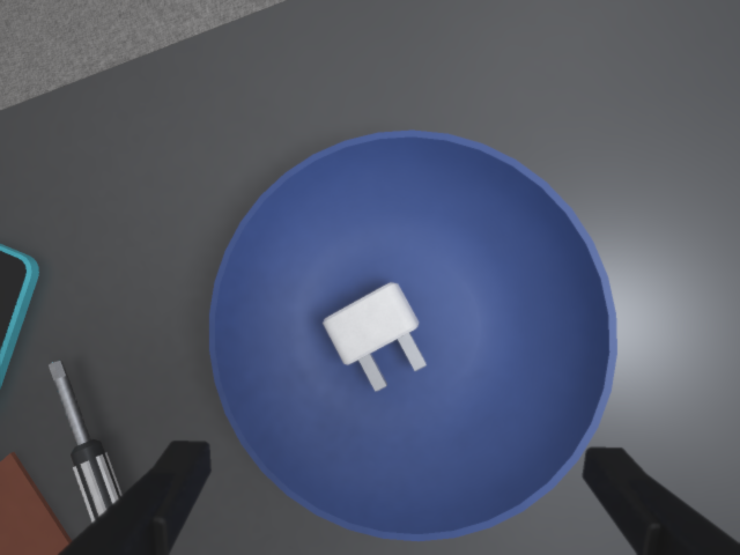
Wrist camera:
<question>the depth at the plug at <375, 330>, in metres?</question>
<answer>0.22</answer>
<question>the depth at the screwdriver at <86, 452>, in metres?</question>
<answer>0.25</answer>
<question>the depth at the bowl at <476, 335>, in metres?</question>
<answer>0.23</answer>
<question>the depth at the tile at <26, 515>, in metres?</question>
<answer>0.27</answer>
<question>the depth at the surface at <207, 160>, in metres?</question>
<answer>0.26</answer>
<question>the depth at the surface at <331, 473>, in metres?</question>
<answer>0.22</answer>
